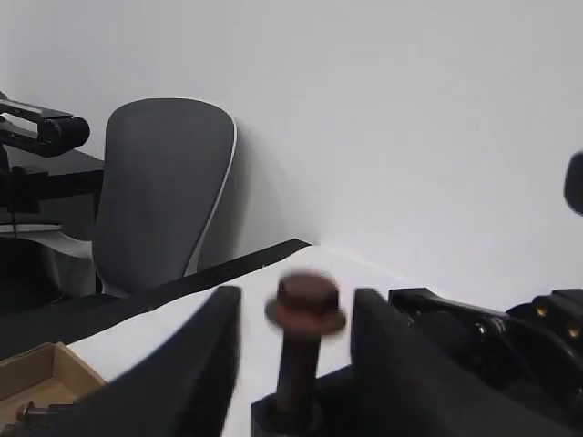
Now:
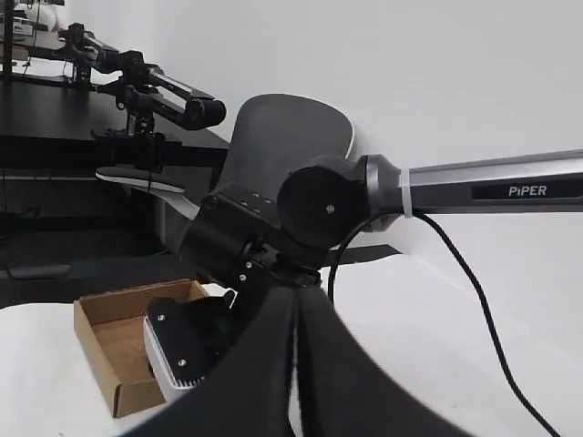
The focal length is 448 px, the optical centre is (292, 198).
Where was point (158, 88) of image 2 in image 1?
[4, 116]
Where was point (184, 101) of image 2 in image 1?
[35, 125]
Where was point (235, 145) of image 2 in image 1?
[109, 164]
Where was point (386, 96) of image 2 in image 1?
[261, 82]
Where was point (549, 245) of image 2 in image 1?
[448, 206]
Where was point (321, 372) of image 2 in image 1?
on the gripper
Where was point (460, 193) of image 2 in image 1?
moved
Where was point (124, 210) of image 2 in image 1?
[5, 260]
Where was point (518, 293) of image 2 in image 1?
[429, 261]
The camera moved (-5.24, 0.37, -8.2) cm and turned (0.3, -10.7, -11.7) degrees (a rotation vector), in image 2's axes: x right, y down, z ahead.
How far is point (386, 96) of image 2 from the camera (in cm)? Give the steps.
In image 1: (261, 82)
Lens distortion: small
Corrected for the turn = (261, 82) rotated by (-0.3, 10.7, 11.7) degrees = (369, 88)
Shift in x = 369 - 386 = -17 px
Pixels from centre = 369 - 292 = 77 px
Depth = (focal length × move right - pixels from centre × move ahead) / shift = (448 × (-5.24) - 77 × (-8.2)) / (-17) = (-2347.52 - (-631.4)) / (-17) = -1716.12 / (-17) = 100.9 cm
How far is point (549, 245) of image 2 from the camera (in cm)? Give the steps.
In image 1: (448, 206)
Lens distortion: small
Corrected for the turn = (448, 206) rotated by (-0.3, 10.7, 11.7) degrees = (543, 252)
Shift in y = 252 - 245 = 7 px, too small to triangulate
Depth by eye ≈ 77.0 cm
